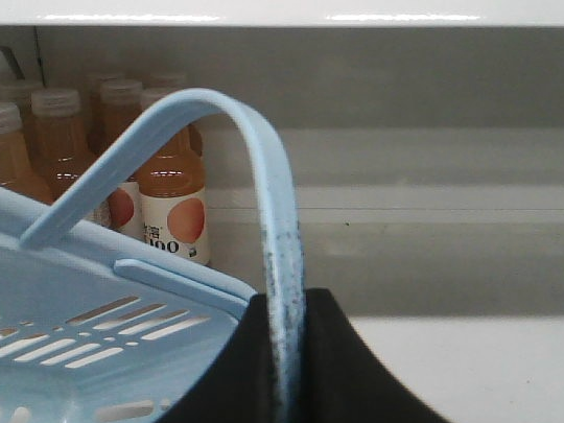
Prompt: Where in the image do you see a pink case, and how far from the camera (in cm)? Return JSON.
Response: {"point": null, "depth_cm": null}

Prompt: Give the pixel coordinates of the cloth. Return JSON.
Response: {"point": null}

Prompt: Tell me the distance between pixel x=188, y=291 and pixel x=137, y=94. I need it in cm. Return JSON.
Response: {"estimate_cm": 32.4}

